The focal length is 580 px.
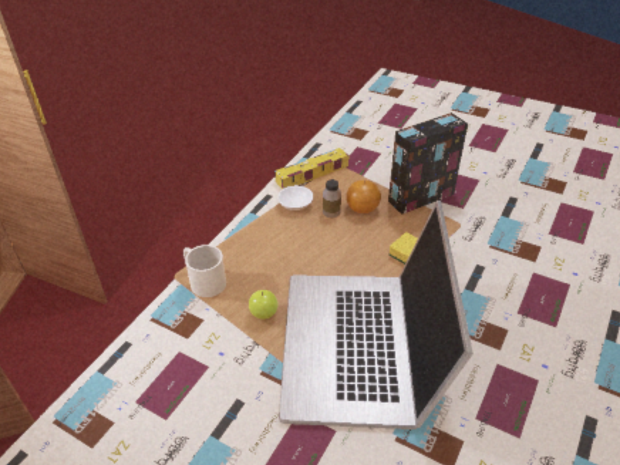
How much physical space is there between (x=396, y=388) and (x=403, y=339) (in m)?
0.115

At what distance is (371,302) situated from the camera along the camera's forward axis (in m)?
1.199

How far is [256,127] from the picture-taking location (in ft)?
9.538

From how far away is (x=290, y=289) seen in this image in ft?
4.025

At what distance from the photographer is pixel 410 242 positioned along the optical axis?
1.306 metres

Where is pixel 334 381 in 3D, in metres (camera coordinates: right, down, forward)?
(0.045, 0.273, 1.055)

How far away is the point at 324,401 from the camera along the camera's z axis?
40.32 inches

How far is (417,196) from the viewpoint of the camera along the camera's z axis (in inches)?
55.65

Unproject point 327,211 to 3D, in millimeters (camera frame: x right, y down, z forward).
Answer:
(43, -50, 1408)

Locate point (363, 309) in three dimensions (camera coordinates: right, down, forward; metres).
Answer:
(0.108, 0.157, 1.185)

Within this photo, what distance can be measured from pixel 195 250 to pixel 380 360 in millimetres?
448

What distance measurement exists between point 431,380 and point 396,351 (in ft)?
0.494

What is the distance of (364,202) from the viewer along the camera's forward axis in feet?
4.529

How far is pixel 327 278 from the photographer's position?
125.1 centimetres

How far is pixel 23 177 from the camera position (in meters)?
1.730
